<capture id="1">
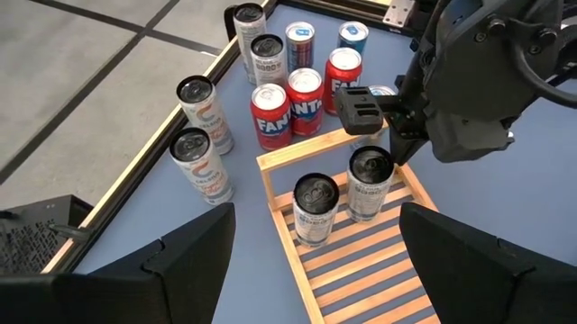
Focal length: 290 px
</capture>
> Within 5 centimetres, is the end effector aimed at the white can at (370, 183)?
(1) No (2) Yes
(1)
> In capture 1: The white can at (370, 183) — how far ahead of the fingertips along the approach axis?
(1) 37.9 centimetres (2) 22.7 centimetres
(2)
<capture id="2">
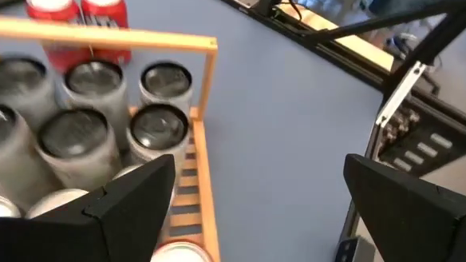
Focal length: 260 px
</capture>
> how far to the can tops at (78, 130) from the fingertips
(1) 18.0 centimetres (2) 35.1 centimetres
(1)
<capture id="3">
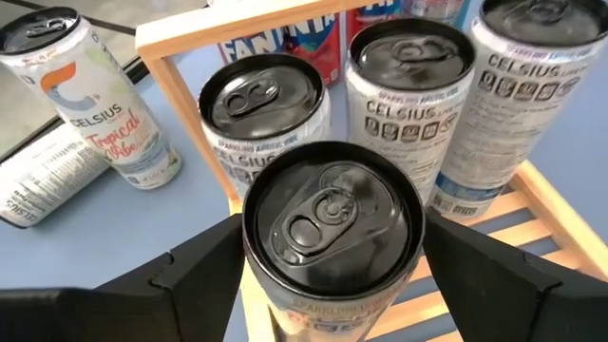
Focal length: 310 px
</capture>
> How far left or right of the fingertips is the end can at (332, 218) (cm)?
Left 0.2 centimetres.
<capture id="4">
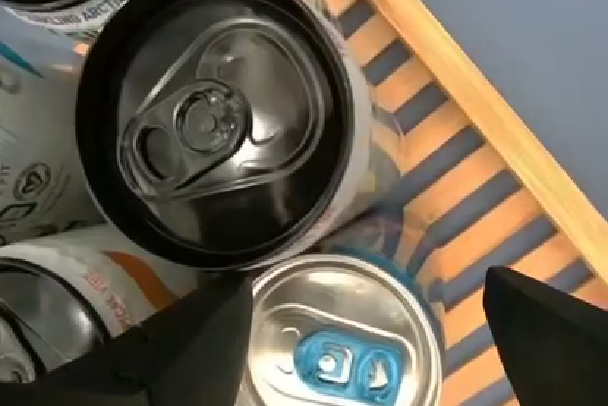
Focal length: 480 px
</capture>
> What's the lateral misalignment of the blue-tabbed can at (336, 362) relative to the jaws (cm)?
Left 0.7 centimetres.
